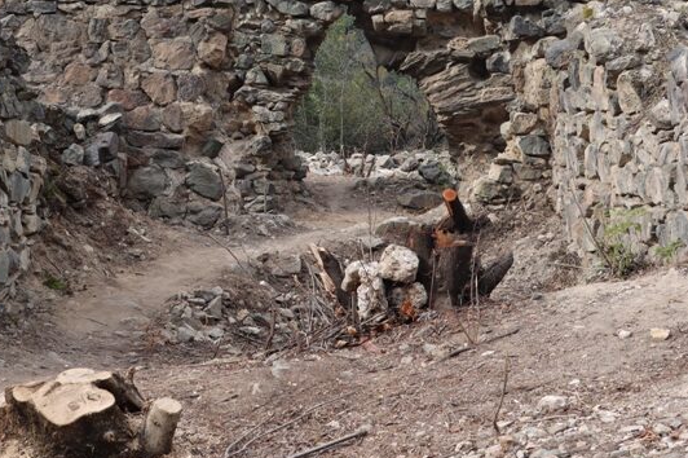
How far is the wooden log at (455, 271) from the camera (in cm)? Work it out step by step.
Edges: (458, 237), (453, 308)
True size ≈ 35.5 cm
Size in pixels = √((458 - 453)² + (308 - 237)²) = 71 px
Focal length ≈ 1040 px
Depth = focal length · true size / size in pixels = 1040 · 35.5 / 71 = 520.0 cm
